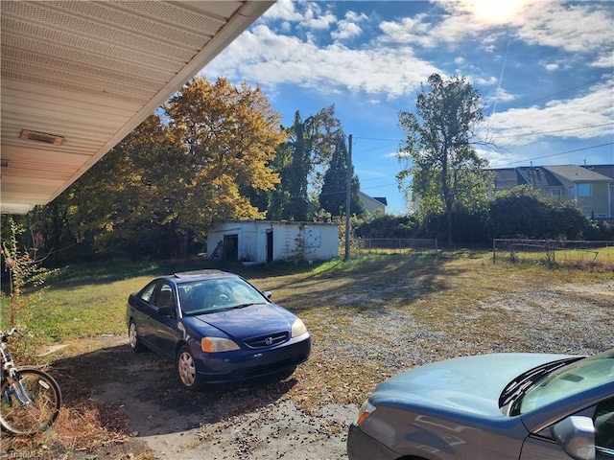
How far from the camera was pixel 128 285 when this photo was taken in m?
16.7

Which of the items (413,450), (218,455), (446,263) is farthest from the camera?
(446,263)

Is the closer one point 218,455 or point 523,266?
point 218,455

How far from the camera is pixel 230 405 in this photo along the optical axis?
15.4ft

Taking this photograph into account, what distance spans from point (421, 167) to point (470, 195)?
4227 millimetres

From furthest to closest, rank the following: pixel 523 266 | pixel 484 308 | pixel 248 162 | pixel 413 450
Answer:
pixel 248 162, pixel 523 266, pixel 484 308, pixel 413 450

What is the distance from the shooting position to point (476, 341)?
6977mm

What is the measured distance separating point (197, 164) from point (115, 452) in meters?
22.7

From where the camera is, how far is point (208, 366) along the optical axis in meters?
4.74

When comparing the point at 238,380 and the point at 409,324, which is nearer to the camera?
the point at 238,380

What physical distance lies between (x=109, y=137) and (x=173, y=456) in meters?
3.27

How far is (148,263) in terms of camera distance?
26578 millimetres

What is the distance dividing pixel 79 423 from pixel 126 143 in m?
22.7

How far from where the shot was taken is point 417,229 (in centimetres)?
3375

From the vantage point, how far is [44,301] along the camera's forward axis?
1232 cm

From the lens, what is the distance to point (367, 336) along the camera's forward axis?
7.41 m

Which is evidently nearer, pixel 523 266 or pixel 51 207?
pixel 523 266

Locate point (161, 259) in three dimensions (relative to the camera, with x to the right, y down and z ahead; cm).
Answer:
(-1049, 211, 2897)

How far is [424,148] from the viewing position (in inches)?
1206

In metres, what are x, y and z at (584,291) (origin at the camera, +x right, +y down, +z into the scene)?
(7.96, 1.77, 11.50)

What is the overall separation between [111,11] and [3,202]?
8717 millimetres

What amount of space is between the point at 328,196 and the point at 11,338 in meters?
40.7

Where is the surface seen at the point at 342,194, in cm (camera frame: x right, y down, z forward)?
(384, -395, 4406)
